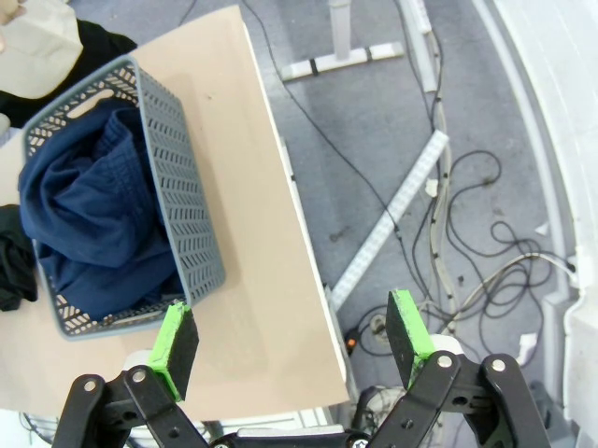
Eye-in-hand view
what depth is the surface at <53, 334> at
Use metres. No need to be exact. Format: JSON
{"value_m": 0.50}
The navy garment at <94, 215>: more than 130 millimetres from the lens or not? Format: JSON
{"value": true}
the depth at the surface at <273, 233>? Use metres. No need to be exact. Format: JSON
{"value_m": 0.43}
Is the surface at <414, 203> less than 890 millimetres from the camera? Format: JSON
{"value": false}
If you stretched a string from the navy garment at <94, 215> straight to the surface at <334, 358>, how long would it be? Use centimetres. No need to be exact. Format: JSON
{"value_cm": 33}
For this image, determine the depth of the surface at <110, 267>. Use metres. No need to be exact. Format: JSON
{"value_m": 0.33}
